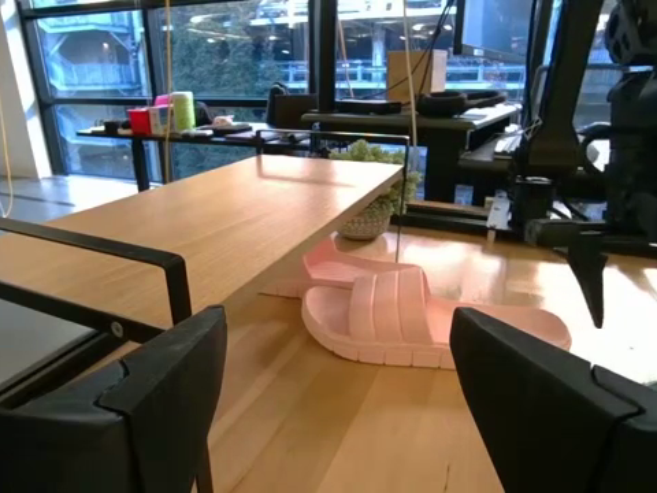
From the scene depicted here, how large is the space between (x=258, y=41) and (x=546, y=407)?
3553 mm

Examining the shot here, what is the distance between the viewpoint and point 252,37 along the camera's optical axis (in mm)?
3230

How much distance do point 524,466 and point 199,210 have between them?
33.4 centimetres

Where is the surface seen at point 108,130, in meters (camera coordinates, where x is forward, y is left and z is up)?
(2.608, 1.337, 0.703)

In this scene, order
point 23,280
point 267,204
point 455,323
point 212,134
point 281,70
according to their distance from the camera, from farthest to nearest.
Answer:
point 281,70, point 212,134, point 267,204, point 23,280, point 455,323

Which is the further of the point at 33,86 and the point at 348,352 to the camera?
the point at 33,86

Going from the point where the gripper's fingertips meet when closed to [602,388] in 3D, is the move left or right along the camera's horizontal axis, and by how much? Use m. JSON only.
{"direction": "right", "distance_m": 0.038}

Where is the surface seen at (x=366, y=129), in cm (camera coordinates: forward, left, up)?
(115.8, -9.5, 30.3)

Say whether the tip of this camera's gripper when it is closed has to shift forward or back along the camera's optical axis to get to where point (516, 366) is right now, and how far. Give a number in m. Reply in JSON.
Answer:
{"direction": "back", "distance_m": 0.029}

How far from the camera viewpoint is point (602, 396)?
6.6 cm

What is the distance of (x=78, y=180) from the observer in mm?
3947

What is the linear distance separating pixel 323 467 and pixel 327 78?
43.84 inches

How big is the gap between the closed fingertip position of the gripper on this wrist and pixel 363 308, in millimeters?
351

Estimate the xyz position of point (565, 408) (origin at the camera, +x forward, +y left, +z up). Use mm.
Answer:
(69, -36, -25)

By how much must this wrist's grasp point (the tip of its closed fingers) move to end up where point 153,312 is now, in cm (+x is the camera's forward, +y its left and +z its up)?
(8.6, 8.3, -1.0)

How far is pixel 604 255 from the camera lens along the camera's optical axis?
39.5 cm

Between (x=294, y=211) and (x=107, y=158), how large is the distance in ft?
13.39

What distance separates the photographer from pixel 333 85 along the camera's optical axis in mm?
1245

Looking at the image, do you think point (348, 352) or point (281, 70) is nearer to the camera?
point (348, 352)

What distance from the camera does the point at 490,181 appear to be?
1.08 metres

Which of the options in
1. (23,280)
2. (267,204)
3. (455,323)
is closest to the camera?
(455,323)

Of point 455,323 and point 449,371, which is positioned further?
point 449,371

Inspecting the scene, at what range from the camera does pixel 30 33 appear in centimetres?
373.2

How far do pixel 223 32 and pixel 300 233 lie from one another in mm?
3452

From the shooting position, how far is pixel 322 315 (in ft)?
1.55

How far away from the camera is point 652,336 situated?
1.570ft

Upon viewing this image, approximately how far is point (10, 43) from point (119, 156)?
1.30 meters
